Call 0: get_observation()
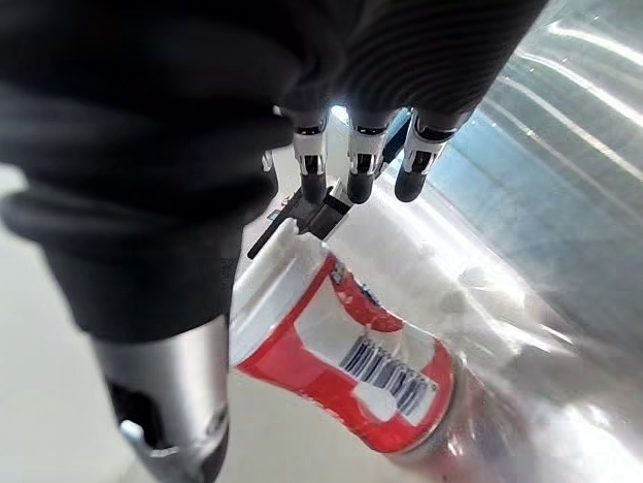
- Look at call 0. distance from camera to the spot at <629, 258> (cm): 26
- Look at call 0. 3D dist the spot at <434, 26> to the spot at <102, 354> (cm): 10
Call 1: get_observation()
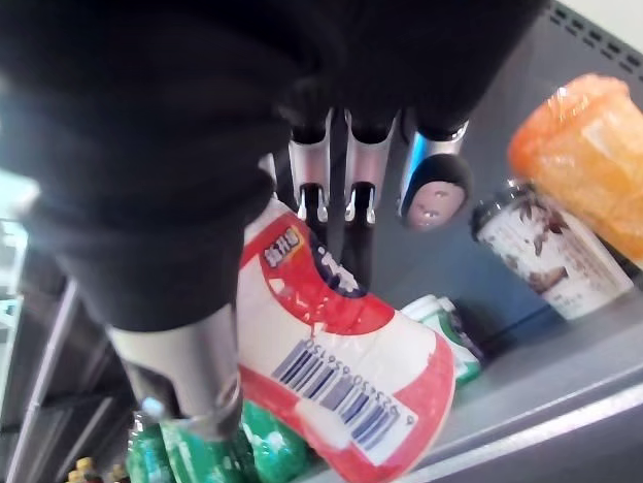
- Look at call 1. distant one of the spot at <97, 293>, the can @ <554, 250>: can @ <554, 250>
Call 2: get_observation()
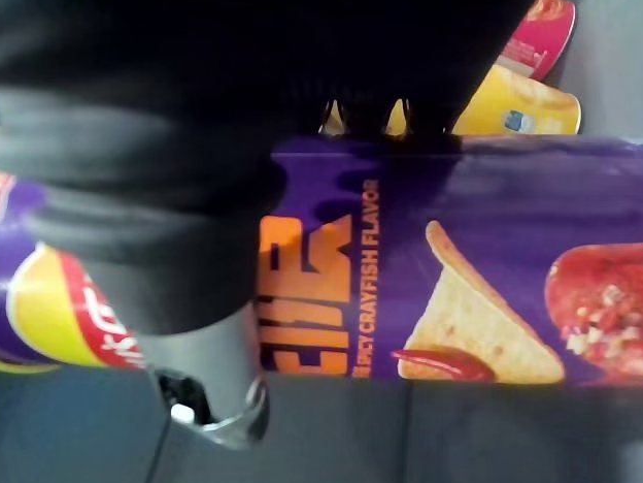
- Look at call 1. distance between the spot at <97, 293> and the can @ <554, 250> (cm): 30
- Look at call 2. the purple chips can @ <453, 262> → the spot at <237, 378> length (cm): 6
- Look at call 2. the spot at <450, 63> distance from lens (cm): 7
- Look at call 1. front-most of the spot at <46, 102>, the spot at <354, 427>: spot at <46, 102>
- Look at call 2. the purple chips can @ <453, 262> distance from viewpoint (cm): 8
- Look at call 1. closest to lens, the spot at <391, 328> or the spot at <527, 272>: spot at <391, 328>
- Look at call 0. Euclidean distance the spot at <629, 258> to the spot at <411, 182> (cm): 23
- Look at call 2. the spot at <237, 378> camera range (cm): 7
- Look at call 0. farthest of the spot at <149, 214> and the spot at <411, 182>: spot at <411, 182>
